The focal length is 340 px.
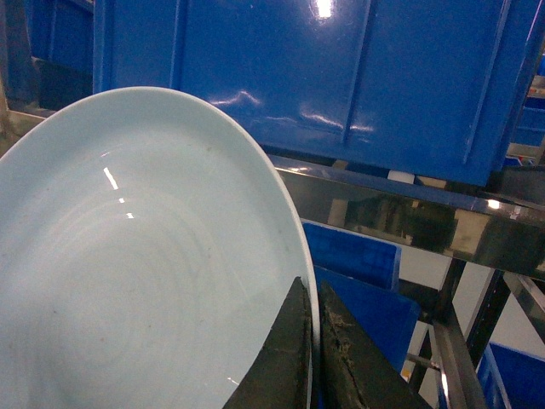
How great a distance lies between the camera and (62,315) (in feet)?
0.454

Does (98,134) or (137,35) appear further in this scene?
(137,35)

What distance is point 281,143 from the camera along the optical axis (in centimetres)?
32.7

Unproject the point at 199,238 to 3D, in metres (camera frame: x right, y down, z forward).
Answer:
(-0.028, 0.010, 0.125)

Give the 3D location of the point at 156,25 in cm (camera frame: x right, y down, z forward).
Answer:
(-12.6, -19.5, 35.4)

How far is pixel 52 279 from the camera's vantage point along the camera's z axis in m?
0.145

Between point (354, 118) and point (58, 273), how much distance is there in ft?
0.815

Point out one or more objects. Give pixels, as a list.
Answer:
- steel shelf [400,213]

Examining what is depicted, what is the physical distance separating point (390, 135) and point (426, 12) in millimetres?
96

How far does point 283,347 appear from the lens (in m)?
0.071

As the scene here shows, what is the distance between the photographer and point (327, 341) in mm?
77

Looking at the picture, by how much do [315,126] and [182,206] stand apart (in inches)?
8.26

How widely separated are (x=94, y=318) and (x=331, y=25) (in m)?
0.283

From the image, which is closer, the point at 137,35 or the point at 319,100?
the point at 319,100

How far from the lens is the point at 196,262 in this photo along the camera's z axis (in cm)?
12.3

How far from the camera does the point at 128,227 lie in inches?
5.42

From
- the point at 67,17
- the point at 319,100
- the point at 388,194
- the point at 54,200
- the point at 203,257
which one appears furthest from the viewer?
the point at 67,17

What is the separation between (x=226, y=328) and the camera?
11.3cm
